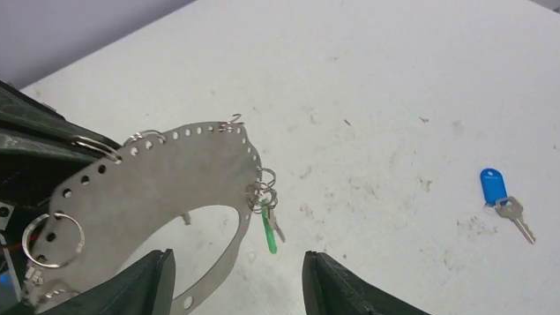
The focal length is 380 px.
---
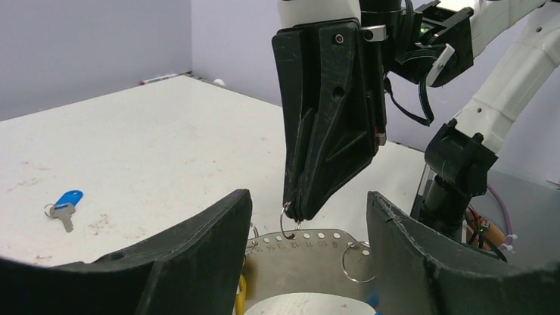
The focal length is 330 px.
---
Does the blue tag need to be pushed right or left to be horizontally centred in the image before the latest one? left
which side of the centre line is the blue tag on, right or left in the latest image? left
